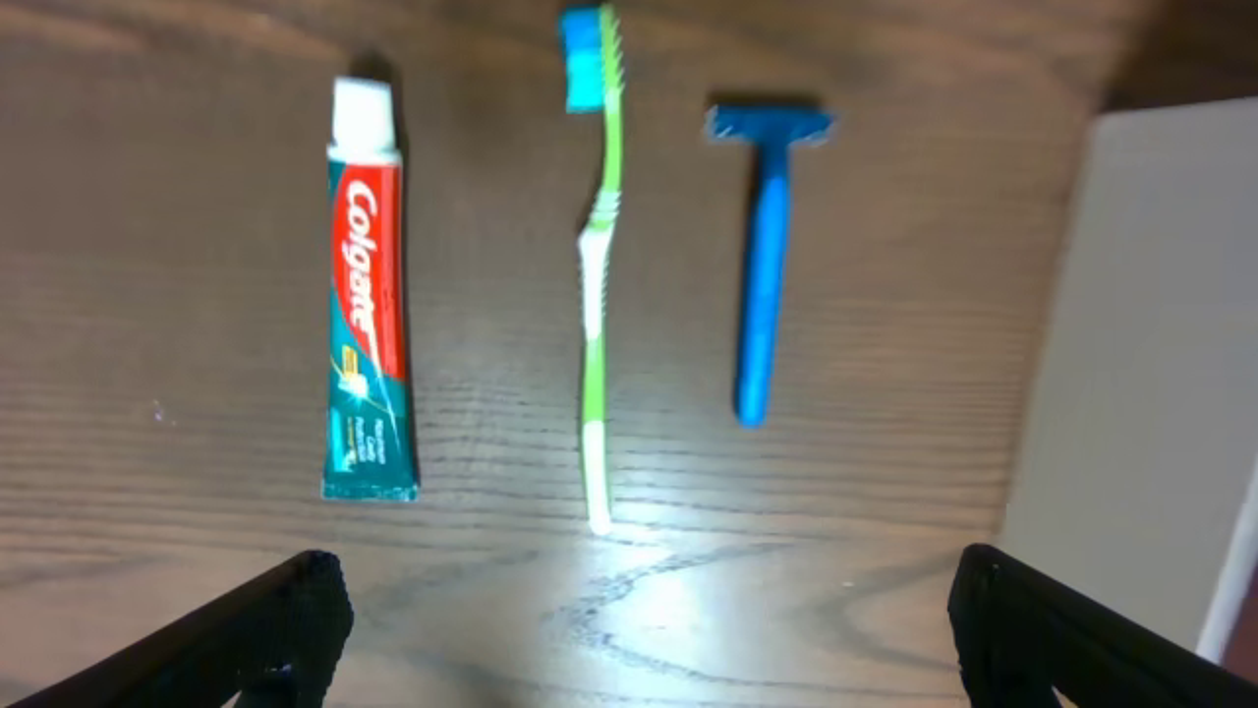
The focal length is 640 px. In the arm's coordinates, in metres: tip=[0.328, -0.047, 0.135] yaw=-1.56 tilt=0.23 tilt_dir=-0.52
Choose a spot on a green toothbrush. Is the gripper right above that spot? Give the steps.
Green toothbrush: at (592, 40)
Spot straight below the gripper: (586, 347)
Offset right in the picture ≈ 0.003 m
Offset up in the picture ≈ 0.102 m
Picture right, in the arm's axes = (cos(yaw), sin(yaw)) = (cos(-1.56), sin(-1.56)) = (0.011, -1.000)
Picture up, in the arm's axes = (-sin(yaw), cos(yaw)) = (1.000, 0.011)
Move = offset right × picture right + offset up × picture up = 0.003 × (0.011, -1.000) + 0.102 × (1.000, 0.011) = (0.102, -0.002) m
New position = tip + move = (0.328, -0.047) + (0.102, -0.002) = (0.430, -0.049) m
Length of the move = √(0.102² + (-0.002)²) = 0.102 m
Lined up (within 0.02 m)? 0.102 ≥ 0.02, so no
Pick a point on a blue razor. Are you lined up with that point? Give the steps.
Blue razor: at (775, 126)
Spot straight below the gripper: (586, 347)
Offset right in the picture ≈ 0.064 m
Offset up in the picture ≈ 0.077 m
Picture right, in the arm's axes = (cos(yaw), sin(yaw)) = (cos(-1.56), sin(-1.56)) = (0.011, -1.000)
Picture up, in the arm's axes = (-sin(yaw), cos(yaw)) = (1.000, 0.011)
Move = offset right × picture right + offset up × picture up = 0.064 × (0.011, -1.000) + 0.077 × (1.000, 0.011) = (0.078, -0.063) m
New position = tip + move = (0.328, -0.047) + (0.078, -0.063) = (0.406, -0.110) m
Length of the move = √(0.078² + (-0.063)²) = 0.100 m
Lined up (within 0.02 m)? 0.100 ≥ 0.02, so no
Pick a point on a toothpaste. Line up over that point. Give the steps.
Toothpaste: at (368, 469)
Spot straight below the gripper: (586, 347)
Offset right in the picture ≈ -0.079 m
Offset up in the picture ≈ -0.042 m
Picture right, in the arm's axes = (cos(yaw), sin(yaw)) = (cos(-1.56), sin(-1.56)) = (0.011, -1.000)
Picture up, in the arm's axes = (-sin(yaw), cos(yaw)) = (1.000, 0.011)
Move = offset right × picture right + offset up × picture up = -0.079 × (0.011, -1.000) + (-0.042) × (1.000, 0.011) = (-0.043, 0.079) m
New position = tip + move = (0.328, -0.047) + (-0.043, 0.079) = (0.285, 0.032) m
Length of the move = √((-0.043)² + 0.079²) = 0.090 m
Lined up to begin with (within 0.02 m)? 0.090 ≥ 0.02, so no
